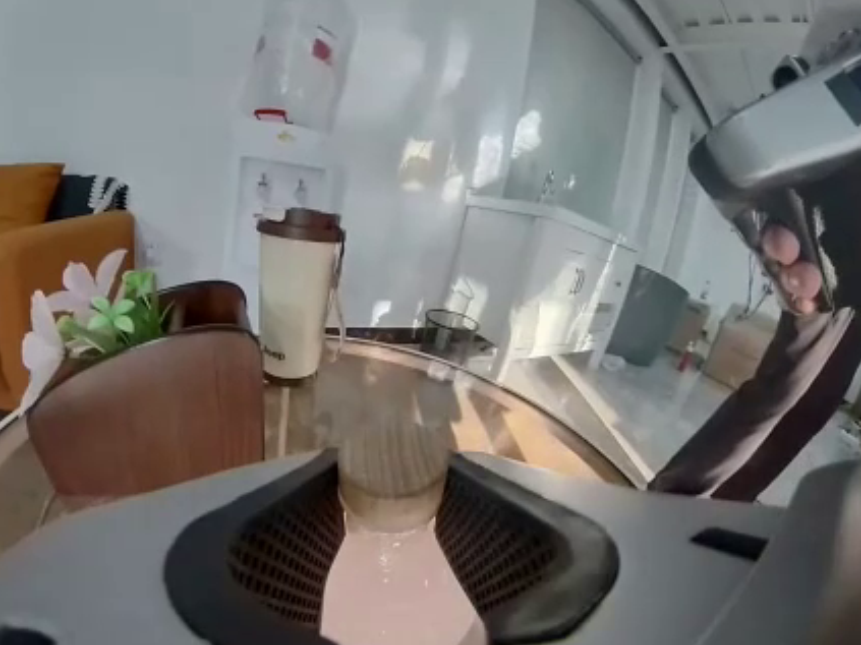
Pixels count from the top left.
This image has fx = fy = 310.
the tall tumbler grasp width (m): 0.075
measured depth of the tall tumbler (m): 0.293
